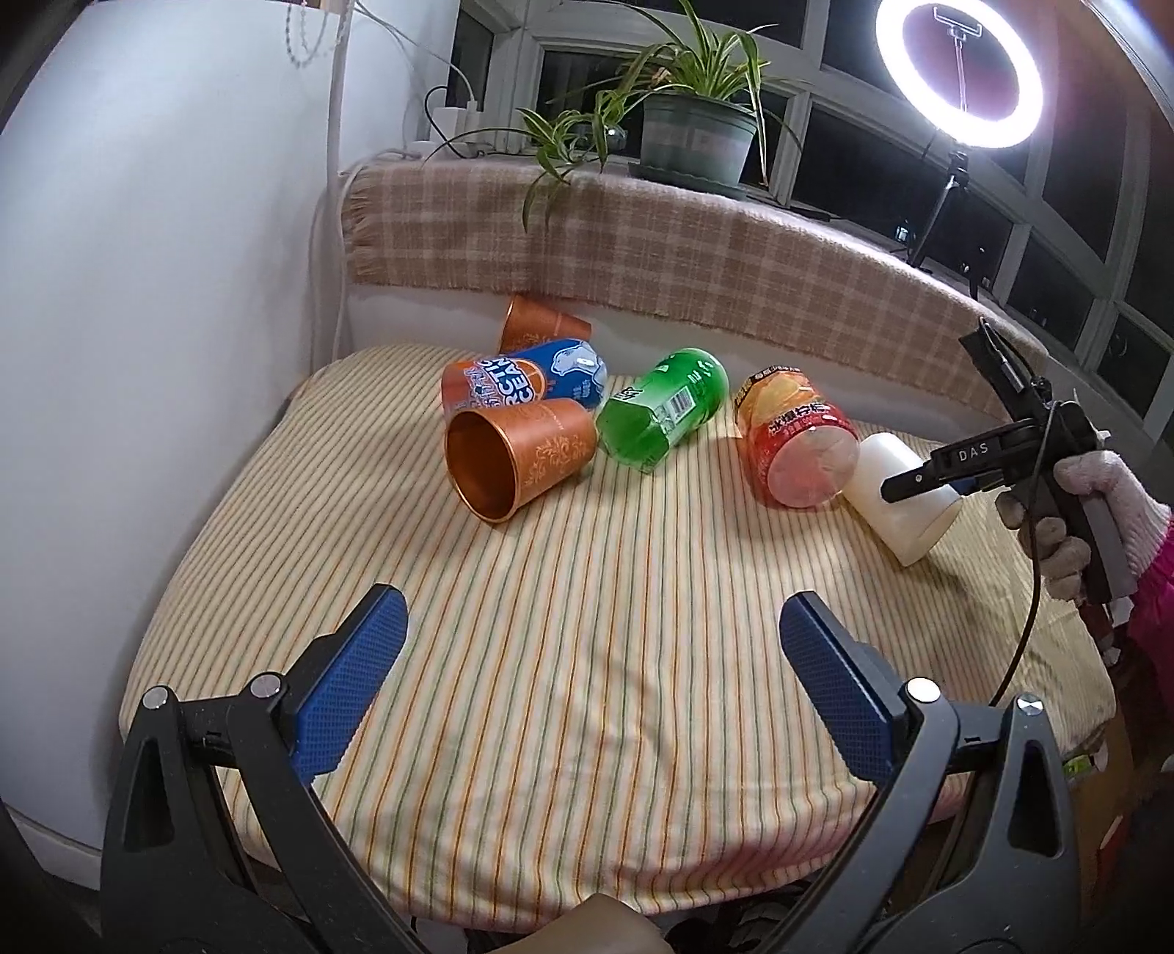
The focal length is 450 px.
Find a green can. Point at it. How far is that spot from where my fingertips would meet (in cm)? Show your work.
Where the fingertips would meet: pixel (587, 583), depth ≈ 13.1 cm
Green can: pixel (646, 419), depth ≈ 31.5 cm
Ahead = object depth - fingertip depth = 31.5 - 13.1 = 18.4 cm
Right of the fingertips ≈ 4.1 cm
Down from the fingertips ≈ -6.7 cm
Total distance = √(ahead² + right² + down²) = √(18.4² + 4.1² + (-6.7)²) = 20.0 cm
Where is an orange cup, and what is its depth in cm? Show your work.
Pixel: (491, 472)
Edges: (454, 485), (576, 402)
Span in the image = √((576 - 454)² + (485 - 402)²) = 148 px
Actual span ≈ 10.0 cm
Depth = focal length × actual span / span in the image = 450 × 10.0 / 148 = 30.4 cm
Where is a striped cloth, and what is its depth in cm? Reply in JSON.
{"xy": [764, 273], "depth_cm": 39.8}
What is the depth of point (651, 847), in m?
0.146
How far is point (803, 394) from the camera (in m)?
0.316
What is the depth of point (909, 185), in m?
0.851
